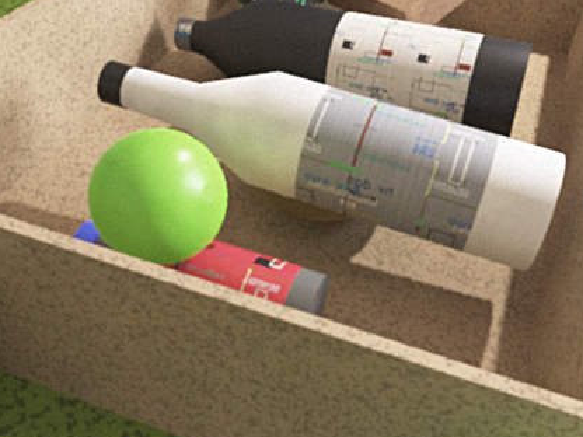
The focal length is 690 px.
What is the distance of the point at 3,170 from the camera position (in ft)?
1.662

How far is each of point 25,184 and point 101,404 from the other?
0.210 metres

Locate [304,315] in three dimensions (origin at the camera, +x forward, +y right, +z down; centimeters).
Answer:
(28.8, 0.6, 4.1)

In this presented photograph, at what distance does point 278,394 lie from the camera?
32.0 centimetres

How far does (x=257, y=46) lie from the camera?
1.889 feet

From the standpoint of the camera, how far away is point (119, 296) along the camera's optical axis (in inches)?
12.48

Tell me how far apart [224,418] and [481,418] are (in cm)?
13.3

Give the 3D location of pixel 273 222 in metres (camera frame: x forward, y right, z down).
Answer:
(0.510, -0.013, 0.003)

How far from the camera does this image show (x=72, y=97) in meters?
0.560

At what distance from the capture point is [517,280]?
47.9 centimetres

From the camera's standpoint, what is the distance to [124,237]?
0.354 meters

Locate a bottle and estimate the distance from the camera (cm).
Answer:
(360,157), 40.4 cm

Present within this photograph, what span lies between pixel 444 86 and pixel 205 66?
10.01 inches

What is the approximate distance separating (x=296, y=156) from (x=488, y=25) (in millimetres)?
464

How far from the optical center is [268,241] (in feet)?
1.618
